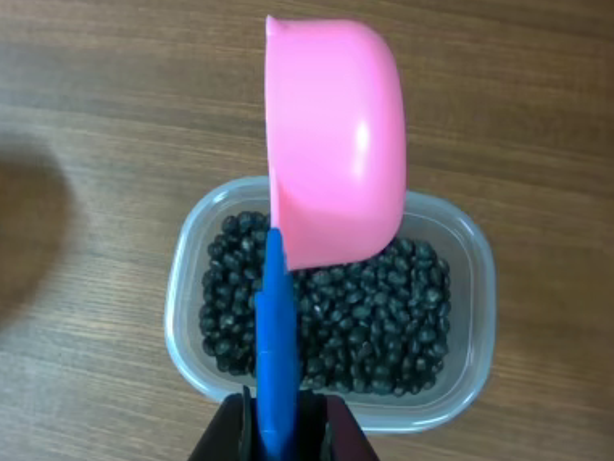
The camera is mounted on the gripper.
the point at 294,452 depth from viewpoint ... 7.7 cm
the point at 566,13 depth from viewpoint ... 38.0 cm
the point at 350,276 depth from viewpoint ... 30.3 cm
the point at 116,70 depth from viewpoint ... 37.6 cm
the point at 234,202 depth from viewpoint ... 27.7 cm
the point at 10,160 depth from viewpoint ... 36.0 cm
